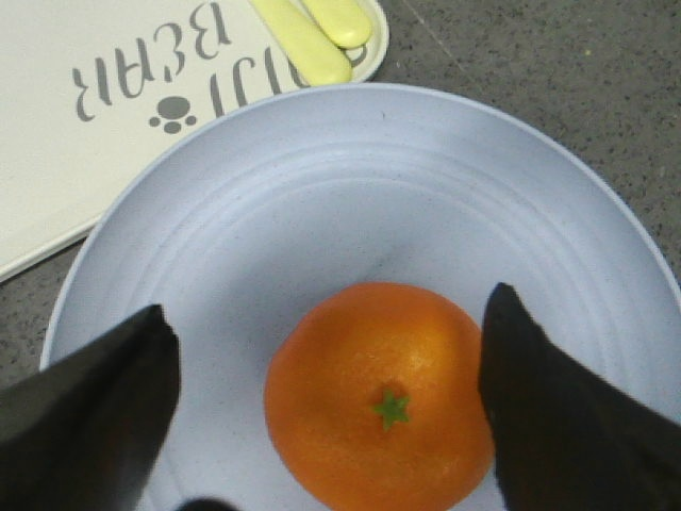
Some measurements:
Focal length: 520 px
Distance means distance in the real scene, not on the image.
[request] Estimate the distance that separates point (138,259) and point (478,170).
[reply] Approximately 14.1 cm.
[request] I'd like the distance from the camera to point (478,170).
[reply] Close to 21.7 cm.
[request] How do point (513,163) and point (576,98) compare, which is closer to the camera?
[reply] Point (513,163) is closer.
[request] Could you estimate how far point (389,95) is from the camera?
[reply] I'd say 21.2 cm.
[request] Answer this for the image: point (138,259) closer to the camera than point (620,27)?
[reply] yep
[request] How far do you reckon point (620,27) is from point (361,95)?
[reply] Best guess: 14.5 cm.
